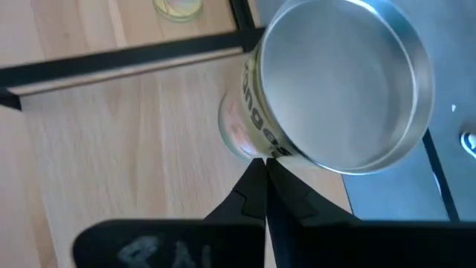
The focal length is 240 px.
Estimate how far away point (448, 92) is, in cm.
151.1
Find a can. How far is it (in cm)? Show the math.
Pixel: (329, 107)
Edges: (244, 67), (433, 98)
Apparent span = √((433 − 244)² + (98 − 67)²) = 192 px
Physical span ≈ 7.1 cm
Depth = focal length × physical span / apparent span = 240 × 7.1 / 192 = 8.9 cm
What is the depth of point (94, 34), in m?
0.30
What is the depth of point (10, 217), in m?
0.26
